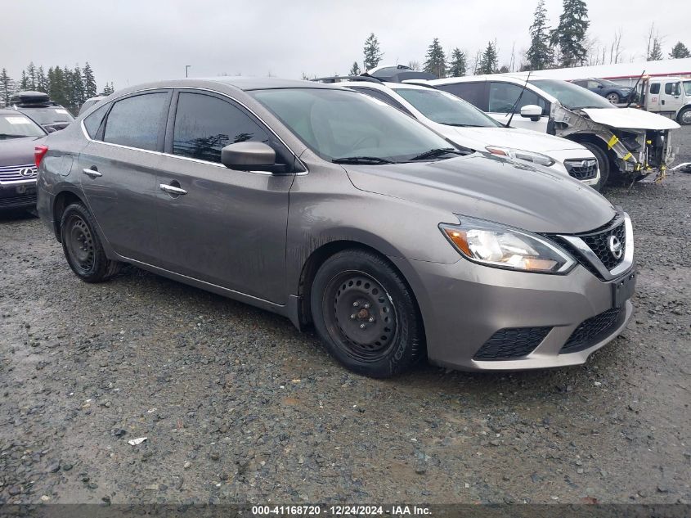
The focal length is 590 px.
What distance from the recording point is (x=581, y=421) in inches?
112

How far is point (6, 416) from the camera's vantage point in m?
3.00

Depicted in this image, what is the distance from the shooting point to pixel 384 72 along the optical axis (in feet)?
50.9

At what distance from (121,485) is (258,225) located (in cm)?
162

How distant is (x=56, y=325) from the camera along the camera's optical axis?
13.8 ft

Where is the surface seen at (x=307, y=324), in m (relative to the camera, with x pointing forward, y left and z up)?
(3.58, 0.23, -0.40)

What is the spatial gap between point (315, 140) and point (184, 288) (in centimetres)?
202

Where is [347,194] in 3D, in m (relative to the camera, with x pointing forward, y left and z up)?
(3.21, -0.01, 0.35)

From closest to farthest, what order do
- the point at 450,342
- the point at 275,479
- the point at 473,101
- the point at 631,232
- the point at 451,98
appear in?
the point at 275,479 < the point at 450,342 < the point at 631,232 < the point at 451,98 < the point at 473,101

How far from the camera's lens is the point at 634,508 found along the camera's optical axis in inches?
88.4

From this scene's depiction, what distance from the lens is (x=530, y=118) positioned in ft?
28.9

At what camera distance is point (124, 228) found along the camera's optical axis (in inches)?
174

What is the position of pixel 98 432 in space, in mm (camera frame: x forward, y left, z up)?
(2830, 1186, -833)

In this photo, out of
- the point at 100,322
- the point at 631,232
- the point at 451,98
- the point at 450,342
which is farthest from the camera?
the point at 451,98

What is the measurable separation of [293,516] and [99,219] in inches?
126

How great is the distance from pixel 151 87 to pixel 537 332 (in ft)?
10.8

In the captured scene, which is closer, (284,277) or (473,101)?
(284,277)

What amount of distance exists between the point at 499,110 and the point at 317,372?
766cm

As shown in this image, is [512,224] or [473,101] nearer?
[512,224]

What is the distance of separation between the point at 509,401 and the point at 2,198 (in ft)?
25.0

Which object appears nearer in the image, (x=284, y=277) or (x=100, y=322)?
(x=284, y=277)

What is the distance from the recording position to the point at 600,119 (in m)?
8.82

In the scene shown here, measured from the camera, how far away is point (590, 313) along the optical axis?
2863 mm
